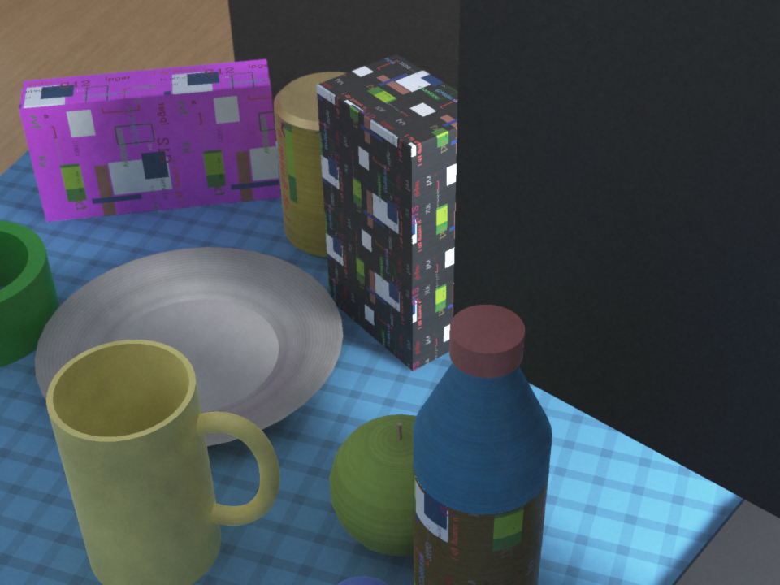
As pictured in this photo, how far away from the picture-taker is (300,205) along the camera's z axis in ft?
2.633

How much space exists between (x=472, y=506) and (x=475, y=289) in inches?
5.49

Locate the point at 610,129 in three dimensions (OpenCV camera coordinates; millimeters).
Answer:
(91, -68, 493)

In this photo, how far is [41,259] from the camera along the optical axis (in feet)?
2.469

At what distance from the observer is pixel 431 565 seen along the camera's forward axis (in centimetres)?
53.6

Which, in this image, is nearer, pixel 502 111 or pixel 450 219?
pixel 502 111

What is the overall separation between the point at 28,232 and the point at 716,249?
18.48 inches

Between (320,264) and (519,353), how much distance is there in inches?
14.51

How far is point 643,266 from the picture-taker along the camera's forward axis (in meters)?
0.518

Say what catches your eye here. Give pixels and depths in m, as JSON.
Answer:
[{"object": "mug", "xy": [152, 470], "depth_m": 0.553}, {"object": "bottle", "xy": [481, 461], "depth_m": 0.484}]

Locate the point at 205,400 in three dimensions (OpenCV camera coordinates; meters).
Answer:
(-0.111, 0.065, 0.713)

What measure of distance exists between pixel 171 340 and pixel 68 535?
157 millimetres

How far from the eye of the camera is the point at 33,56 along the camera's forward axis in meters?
2.352

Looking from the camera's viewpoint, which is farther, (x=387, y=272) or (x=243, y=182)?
(x=243, y=182)

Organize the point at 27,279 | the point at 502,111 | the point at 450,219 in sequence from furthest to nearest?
the point at 27,279 > the point at 450,219 > the point at 502,111

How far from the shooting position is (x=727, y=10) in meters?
0.430

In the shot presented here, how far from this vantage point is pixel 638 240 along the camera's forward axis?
0.513 m

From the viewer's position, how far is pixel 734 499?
652 mm
